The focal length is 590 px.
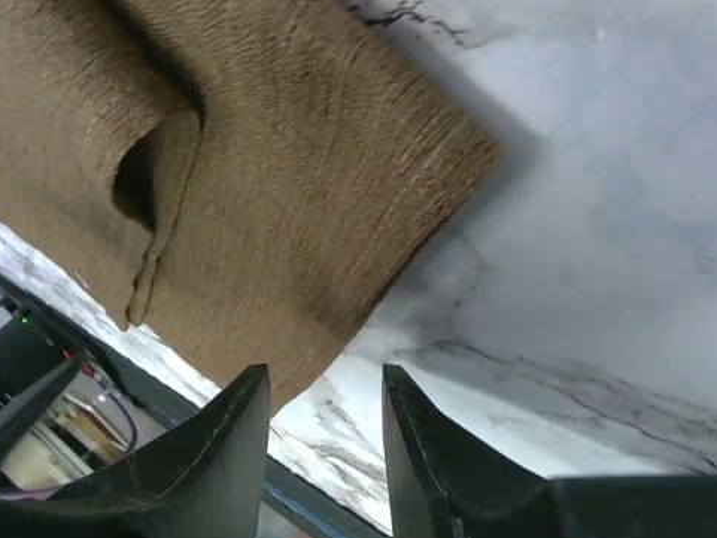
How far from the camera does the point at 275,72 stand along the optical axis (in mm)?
99

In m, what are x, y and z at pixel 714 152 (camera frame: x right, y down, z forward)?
(0.042, -0.014, 0.070)

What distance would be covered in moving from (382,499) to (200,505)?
0.201m

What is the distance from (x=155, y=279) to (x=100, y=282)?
0.197 ft

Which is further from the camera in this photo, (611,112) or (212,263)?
(212,263)

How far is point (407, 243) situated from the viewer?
0.345 feet

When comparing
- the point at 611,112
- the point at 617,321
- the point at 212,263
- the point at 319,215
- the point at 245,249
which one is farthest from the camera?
the point at 212,263

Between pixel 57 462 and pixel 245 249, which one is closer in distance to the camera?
pixel 245 249

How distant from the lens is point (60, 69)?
11.5 cm

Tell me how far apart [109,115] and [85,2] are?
0.077ft

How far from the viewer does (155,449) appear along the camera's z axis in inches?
3.55

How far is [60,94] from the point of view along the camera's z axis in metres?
0.117

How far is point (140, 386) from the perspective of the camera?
0.467 metres

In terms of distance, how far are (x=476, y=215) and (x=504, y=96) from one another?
2.4 centimetres

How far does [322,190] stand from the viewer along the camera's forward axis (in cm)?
11.7

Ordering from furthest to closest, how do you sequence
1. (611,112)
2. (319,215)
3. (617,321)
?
(319,215) → (617,321) → (611,112)

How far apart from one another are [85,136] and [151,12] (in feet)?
0.090

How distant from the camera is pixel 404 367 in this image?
0.157 metres

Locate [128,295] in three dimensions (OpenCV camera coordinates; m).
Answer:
(-0.101, 0.012, 0.256)

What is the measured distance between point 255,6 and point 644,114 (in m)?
0.058

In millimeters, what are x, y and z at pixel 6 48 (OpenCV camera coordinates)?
(-73, -46, 122)

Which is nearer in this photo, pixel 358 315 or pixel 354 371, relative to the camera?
pixel 358 315

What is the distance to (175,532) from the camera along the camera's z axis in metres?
0.065
